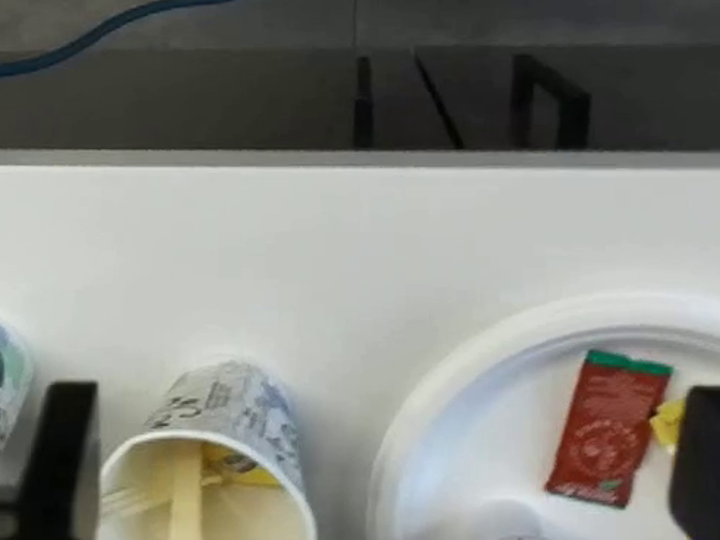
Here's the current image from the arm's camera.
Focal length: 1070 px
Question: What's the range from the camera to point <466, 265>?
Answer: 486 millimetres

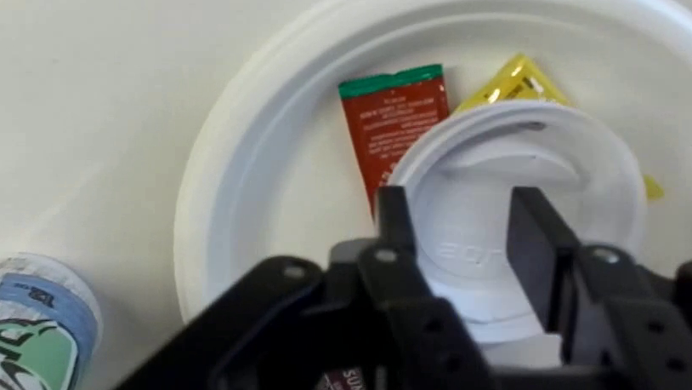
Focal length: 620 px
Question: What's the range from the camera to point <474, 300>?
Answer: 227 millimetres

